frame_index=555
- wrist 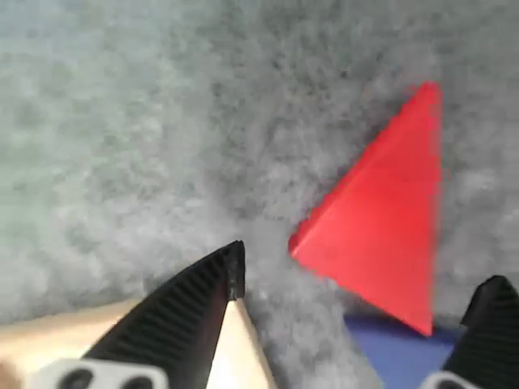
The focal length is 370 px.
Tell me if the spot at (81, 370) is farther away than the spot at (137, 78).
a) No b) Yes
a)
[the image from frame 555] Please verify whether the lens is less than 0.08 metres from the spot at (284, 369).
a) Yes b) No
b)
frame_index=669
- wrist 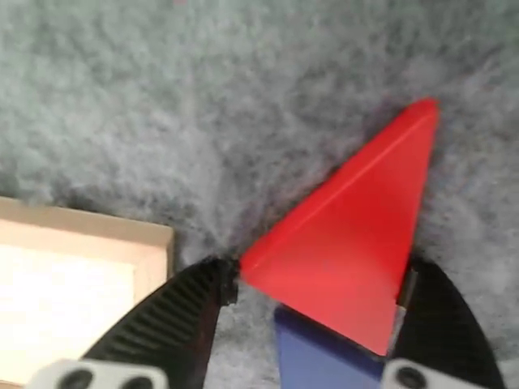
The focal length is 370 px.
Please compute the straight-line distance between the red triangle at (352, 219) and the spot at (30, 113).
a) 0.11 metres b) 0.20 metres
a)
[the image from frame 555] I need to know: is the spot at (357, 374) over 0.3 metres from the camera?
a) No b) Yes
a)
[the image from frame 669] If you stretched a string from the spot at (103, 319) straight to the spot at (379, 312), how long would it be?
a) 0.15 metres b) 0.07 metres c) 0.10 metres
c)
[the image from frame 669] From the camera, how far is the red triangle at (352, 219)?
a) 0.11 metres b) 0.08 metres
a)
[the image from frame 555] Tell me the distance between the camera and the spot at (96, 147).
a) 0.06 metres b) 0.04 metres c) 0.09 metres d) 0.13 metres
d)
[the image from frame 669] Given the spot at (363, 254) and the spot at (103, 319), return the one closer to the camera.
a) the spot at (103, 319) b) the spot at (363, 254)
b)
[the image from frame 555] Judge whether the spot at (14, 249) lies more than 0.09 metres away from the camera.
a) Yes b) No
a)
